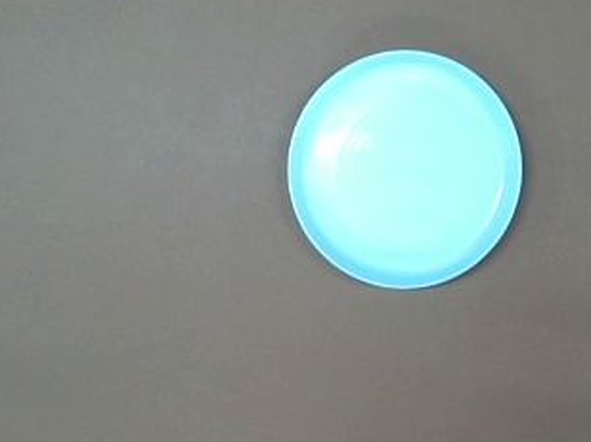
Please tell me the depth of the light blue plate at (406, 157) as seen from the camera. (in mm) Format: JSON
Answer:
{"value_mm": 594}
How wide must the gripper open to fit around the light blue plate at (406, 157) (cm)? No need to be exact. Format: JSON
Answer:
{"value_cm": 18}
